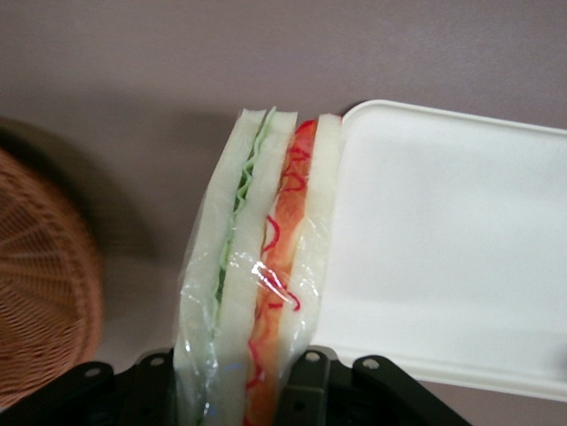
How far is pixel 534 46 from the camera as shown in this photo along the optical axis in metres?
0.257

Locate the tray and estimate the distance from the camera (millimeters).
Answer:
(442, 256), 320 millimeters

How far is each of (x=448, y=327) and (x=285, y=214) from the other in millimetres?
295

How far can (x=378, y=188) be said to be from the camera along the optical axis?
0.299 m

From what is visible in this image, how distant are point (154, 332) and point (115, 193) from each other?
0.514 ft

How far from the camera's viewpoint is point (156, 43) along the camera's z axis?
27.0 cm

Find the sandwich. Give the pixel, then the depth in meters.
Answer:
(258, 275), 0.121 meters

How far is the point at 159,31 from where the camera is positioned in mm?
267

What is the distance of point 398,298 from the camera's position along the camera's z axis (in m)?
0.339

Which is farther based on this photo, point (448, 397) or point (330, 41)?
point (448, 397)

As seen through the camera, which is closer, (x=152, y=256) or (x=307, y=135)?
(x=307, y=135)

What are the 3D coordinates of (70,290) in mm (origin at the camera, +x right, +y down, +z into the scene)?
(-215, 73, 340)

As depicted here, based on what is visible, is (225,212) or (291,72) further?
(291,72)

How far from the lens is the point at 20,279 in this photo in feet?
1.090

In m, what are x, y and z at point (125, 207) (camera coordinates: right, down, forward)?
(-0.150, -0.010, 0.320)

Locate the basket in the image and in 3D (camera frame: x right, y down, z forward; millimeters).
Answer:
(43, 275), at (-236, 56, 332)

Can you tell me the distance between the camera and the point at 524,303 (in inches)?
13.17

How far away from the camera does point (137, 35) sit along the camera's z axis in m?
0.268

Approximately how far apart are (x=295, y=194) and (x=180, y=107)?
19.5cm

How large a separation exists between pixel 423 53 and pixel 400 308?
0.231 metres
